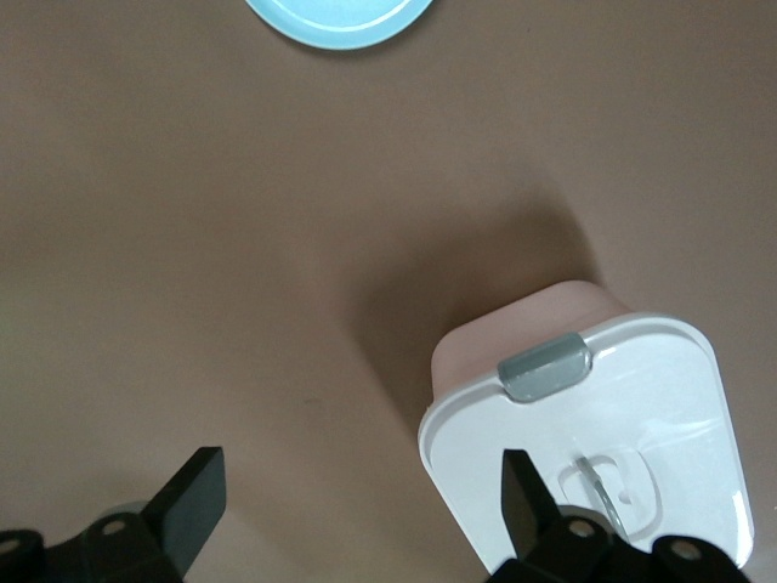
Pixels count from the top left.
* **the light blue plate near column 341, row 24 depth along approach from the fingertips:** 9.1 in
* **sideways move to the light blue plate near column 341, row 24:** left: 1.2 in
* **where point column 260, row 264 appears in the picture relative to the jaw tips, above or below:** above
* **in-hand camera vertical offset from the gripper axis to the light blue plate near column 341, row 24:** up: 10.2 in
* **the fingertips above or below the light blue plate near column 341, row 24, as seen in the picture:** below
